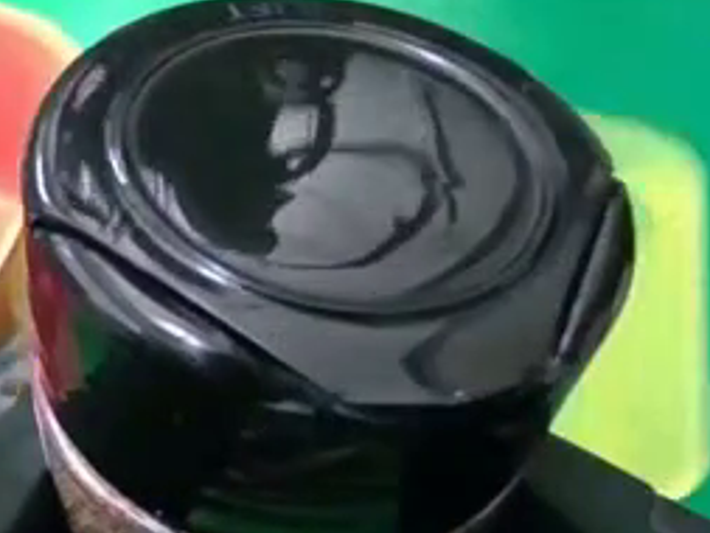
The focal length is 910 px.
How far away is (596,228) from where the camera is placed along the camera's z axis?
0.233 feet

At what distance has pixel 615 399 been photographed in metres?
0.301

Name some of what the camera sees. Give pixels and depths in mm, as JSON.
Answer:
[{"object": "lid", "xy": [307, 374], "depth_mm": 57}, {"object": "black-lidded spice jar", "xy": [321, 262], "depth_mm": 63}]

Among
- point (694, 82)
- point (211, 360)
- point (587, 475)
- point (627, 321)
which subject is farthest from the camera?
point (694, 82)

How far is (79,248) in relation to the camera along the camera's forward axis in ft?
0.194

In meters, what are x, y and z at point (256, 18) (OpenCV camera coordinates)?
(-0.009, -0.022, 0.079)

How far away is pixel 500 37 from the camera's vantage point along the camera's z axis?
432 millimetres

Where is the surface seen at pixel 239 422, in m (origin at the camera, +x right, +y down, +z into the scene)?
(-0.007, 0.010, 0.057)

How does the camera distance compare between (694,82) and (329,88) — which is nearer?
(329,88)

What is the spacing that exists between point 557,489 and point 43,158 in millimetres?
50

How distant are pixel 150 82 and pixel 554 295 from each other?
0.112ft

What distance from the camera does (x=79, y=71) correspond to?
0.069 meters

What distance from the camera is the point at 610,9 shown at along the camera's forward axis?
457mm

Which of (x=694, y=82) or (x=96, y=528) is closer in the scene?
(x=96, y=528)

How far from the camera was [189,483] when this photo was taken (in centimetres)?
6.2

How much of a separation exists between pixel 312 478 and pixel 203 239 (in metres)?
0.017

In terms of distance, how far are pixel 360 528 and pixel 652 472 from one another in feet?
0.707

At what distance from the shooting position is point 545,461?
85 mm
